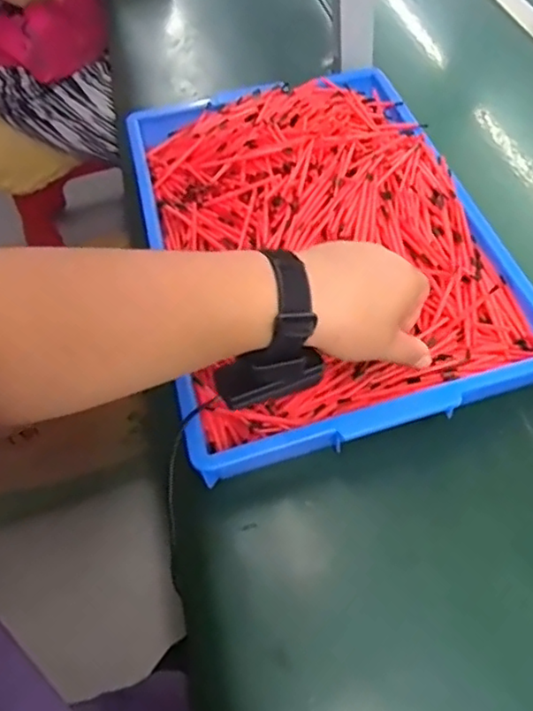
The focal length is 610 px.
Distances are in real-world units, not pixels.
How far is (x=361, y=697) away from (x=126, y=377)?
0.234 meters

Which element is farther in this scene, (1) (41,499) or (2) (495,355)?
(1) (41,499)

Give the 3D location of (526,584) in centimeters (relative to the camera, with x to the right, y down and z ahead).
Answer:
(17.1, 14.8, 40.1)

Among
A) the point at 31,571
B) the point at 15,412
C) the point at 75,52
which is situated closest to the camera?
the point at 15,412

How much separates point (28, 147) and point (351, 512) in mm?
1078

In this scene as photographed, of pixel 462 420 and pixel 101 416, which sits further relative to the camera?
pixel 101 416

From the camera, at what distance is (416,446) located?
0.457 meters

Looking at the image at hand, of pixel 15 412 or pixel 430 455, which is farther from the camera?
pixel 430 455

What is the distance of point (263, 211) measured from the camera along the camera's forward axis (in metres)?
0.519

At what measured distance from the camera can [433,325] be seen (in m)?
0.480

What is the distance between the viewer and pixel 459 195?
0.531m

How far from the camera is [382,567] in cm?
41.8

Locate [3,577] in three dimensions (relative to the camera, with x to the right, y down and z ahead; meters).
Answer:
(-0.384, 0.322, 0.999)

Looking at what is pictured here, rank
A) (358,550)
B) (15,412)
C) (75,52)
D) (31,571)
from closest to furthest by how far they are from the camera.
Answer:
1. (15,412)
2. (358,550)
3. (31,571)
4. (75,52)

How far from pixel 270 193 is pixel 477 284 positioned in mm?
193

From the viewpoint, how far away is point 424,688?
1.235 feet

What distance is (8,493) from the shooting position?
1.041 m

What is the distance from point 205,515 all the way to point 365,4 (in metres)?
0.574

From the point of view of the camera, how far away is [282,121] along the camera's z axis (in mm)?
582

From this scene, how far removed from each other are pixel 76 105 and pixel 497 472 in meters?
0.978

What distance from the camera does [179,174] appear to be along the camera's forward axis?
59.3 cm

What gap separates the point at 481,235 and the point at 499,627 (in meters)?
0.305

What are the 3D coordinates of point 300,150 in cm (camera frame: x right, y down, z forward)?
(3.2, -18.8, 54.3)
